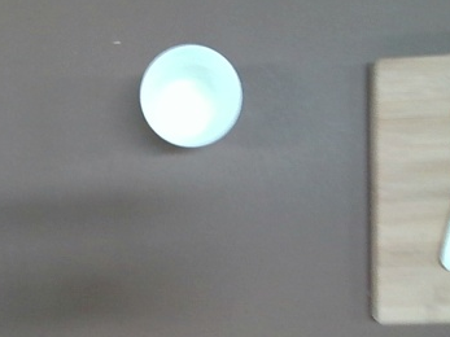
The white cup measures 3.2 inches across.
